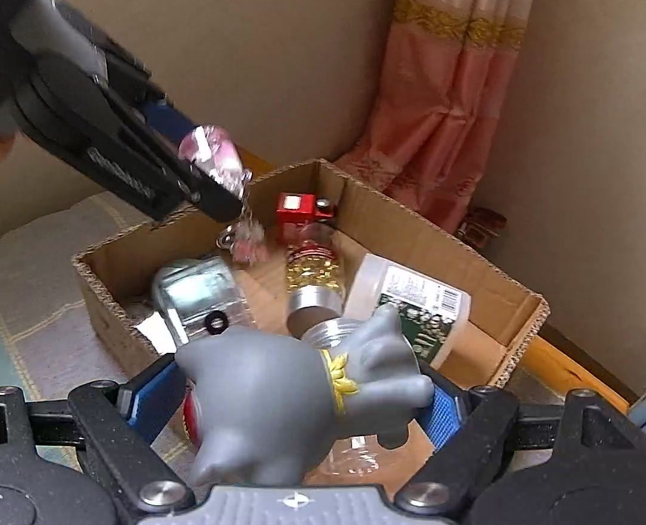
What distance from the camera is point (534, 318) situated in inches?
12.51

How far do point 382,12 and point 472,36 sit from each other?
0.636 ft

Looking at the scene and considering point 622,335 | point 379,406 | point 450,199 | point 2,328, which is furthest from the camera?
point 622,335

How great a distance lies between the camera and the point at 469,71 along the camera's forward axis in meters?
0.68

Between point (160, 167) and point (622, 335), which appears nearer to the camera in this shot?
point (160, 167)

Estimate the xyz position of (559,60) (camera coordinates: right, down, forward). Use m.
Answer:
(0.529, -0.442, 0.815)

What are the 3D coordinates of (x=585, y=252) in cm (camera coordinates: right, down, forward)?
(65.0, -2.4, 96.7)

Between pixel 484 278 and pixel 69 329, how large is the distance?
33.8 centimetres

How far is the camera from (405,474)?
0.26m

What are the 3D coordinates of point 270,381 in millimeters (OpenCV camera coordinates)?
(-13, 29, 105)

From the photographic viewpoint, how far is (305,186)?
1.387 ft

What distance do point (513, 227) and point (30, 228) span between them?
1046 mm

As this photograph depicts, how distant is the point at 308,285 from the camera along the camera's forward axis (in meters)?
0.32

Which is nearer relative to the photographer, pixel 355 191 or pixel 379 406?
pixel 379 406

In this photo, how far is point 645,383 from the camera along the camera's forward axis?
96.7 centimetres

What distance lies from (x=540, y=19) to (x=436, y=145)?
0.42 m

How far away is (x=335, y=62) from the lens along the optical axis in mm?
730

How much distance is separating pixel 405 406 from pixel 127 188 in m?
0.13

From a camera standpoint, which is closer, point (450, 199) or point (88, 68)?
point (88, 68)

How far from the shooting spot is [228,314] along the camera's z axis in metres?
0.25

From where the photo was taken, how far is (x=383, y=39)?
31.22 inches

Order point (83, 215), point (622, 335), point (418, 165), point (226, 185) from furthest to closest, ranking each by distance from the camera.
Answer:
point (622, 335) > point (418, 165) > point (83, 215) > point (226, 185)

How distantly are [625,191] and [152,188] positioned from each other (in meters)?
1.02
